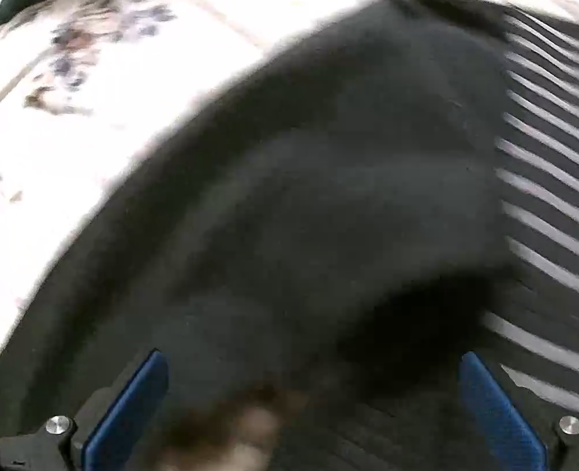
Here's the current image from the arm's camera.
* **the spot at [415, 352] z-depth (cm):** 13
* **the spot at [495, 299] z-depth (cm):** 13
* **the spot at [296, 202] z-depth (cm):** 16
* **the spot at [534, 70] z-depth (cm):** 17
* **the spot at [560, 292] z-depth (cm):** 13
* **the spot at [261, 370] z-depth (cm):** 14
